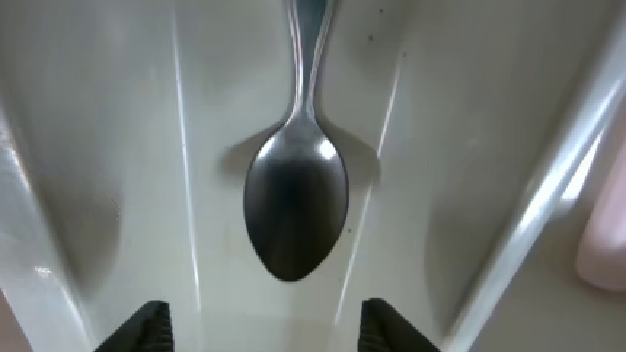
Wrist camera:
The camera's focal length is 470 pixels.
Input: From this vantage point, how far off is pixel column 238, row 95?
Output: 4.4 inches
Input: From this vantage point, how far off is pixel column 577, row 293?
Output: 5.7 inches
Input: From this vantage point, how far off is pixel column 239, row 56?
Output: 4.1 inches
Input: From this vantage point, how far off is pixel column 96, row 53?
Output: 4.1 inches
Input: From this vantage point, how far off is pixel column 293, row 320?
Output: 7.0 inches
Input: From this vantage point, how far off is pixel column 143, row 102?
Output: 4.5 inches
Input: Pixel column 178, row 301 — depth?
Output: 6.6 inches
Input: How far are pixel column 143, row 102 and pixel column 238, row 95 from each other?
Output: 0.9 inches
